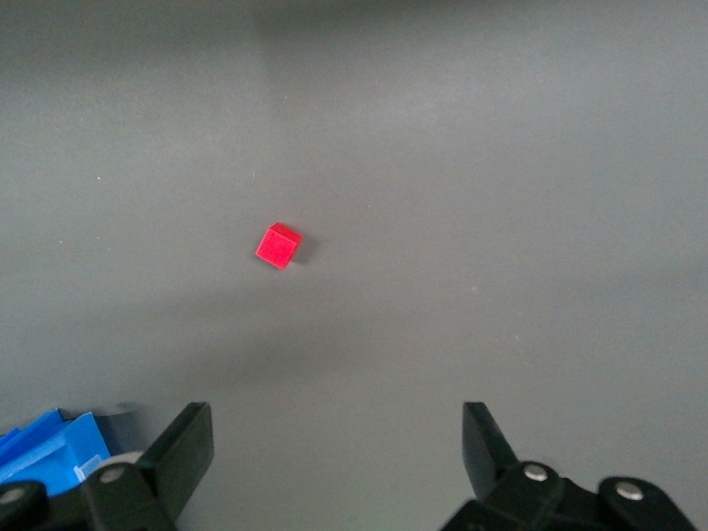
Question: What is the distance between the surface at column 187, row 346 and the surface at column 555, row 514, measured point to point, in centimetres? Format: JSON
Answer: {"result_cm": 50.6}

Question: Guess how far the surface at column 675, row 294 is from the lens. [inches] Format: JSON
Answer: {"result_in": 20.4}

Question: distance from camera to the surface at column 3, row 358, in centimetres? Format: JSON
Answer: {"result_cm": 53.5}

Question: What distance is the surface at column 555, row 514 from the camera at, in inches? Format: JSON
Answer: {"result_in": 3.7}

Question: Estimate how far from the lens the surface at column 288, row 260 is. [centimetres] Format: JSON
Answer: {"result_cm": 47.2}

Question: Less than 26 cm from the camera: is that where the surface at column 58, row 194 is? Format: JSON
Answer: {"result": false}

